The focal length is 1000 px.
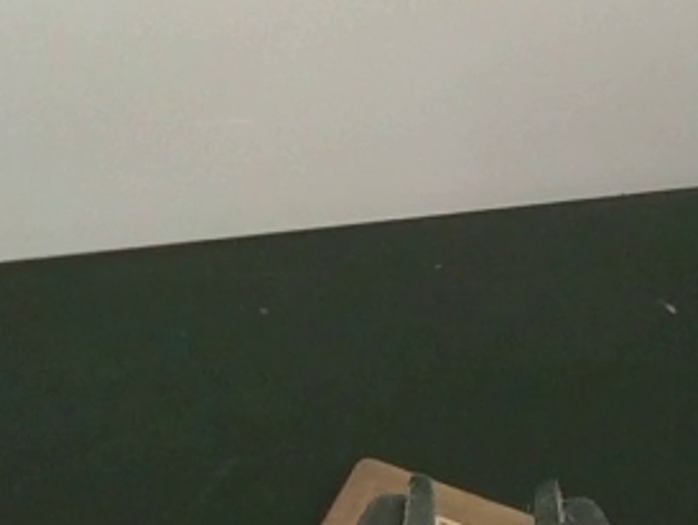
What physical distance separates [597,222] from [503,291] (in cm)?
14.5

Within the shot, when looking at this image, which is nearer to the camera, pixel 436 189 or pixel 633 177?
pixel 436 189

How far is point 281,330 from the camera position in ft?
2.170

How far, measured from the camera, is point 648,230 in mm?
812

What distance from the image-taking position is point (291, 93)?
0.713 m

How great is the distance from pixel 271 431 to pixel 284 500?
0.169 feet

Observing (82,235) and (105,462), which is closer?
(105,462)

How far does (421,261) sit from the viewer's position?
0.743 metres

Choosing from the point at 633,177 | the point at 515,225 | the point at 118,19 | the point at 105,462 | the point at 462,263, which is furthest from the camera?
the point at 633,177

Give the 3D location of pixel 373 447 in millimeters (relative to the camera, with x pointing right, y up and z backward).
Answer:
(15, -106, -585)

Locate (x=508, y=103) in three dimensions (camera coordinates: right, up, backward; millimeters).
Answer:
(127, 127, -783)

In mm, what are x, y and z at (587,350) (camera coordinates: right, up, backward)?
(163, -60, -673)

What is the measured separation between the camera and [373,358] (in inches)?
25.50

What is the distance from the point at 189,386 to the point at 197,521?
0.101 metres

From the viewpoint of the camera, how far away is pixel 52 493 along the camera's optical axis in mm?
540

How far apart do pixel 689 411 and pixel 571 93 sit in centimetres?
29.0

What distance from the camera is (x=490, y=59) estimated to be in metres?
0.752

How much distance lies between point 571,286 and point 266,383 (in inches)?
9.80

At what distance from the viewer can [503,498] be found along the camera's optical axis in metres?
0.560

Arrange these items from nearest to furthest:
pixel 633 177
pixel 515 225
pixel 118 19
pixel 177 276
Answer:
pixel 118 19
pixel 177 276
pixel 515 225
pixel 633 177

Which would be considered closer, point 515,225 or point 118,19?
point 118,19

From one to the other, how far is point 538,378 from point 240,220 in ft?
0.847

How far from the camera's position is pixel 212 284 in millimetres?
696
